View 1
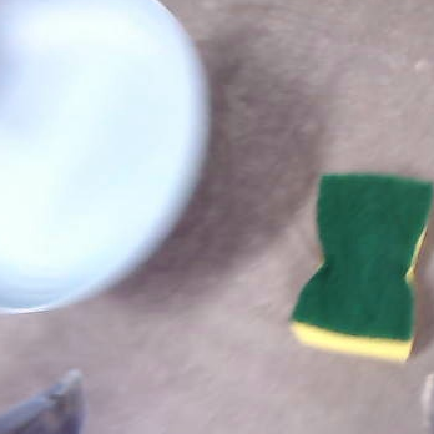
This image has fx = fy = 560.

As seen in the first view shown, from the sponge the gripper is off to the left.
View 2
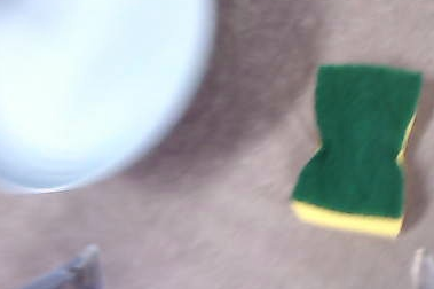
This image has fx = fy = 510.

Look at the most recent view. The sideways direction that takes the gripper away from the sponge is left.
